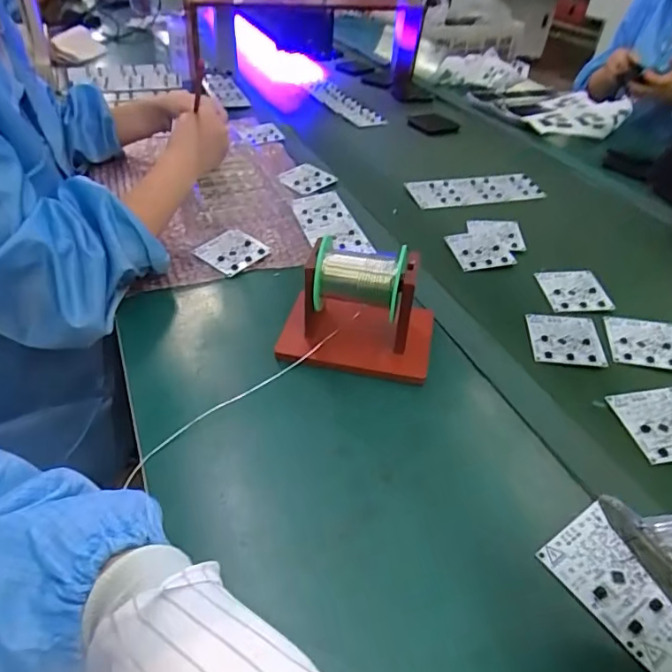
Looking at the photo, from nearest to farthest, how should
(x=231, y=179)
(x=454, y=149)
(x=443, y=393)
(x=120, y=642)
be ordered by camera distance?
(x=120, y=642) → (x=443, y=393) → (x=231, y=179) → (x=454, y=149)

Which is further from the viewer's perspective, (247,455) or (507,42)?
(507,42)

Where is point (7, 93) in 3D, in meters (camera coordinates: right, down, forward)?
(-0.317, -0.234, 0.499)

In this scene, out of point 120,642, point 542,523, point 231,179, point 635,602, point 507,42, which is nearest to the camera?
point 120,642

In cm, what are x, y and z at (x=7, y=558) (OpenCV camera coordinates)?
(-14.1, 9.5, 22.2)

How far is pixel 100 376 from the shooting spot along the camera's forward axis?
2.223ft

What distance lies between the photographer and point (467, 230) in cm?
69.3

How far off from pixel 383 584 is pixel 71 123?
762mm

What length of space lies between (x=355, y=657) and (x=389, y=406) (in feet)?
0.628

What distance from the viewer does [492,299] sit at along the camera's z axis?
58.7 centimetres

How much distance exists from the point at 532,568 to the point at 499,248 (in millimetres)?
409

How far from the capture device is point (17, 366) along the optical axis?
0.635m

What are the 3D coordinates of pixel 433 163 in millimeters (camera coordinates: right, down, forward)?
(192, -339, 1015)

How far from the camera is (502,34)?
206.0cm

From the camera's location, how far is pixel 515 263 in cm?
63.8

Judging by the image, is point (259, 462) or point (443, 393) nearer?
point (259, 462)

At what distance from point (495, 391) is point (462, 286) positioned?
175 mm

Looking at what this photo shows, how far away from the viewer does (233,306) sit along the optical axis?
1.774 ft

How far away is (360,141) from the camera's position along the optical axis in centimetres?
103.1

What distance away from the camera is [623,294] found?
29.26 inches

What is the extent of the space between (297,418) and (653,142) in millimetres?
1180

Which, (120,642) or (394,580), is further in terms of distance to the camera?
(394,580)

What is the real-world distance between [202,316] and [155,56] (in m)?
1.181
